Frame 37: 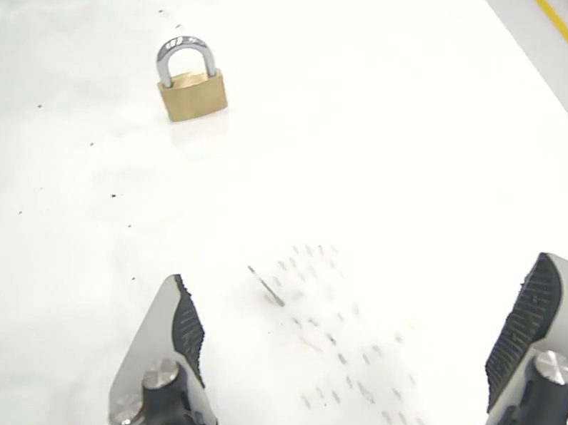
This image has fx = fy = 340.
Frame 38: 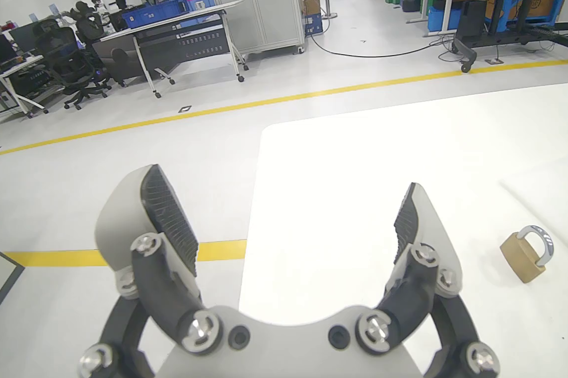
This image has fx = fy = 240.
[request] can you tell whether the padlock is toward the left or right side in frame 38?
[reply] right
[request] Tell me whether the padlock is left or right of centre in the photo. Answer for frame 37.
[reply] left
